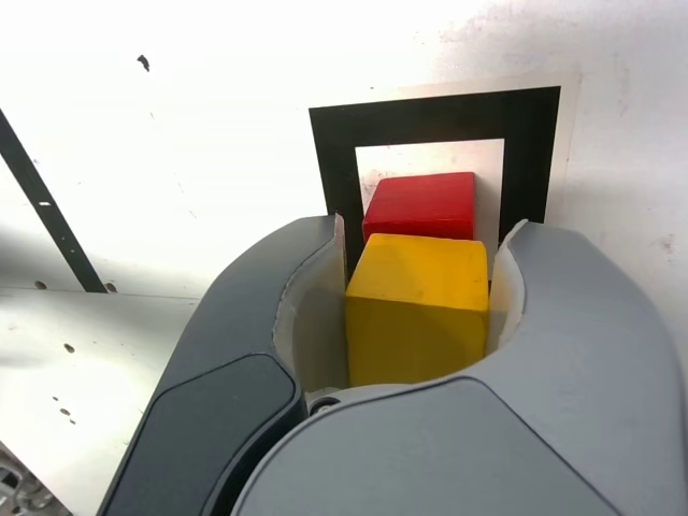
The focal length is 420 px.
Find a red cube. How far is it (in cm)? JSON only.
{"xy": [421, 205], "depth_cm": 16.1}
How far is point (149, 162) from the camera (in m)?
0.216
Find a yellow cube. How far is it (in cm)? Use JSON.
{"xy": [418, 306], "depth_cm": 11.5}
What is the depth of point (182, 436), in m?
0.065
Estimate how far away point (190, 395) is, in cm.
7.1
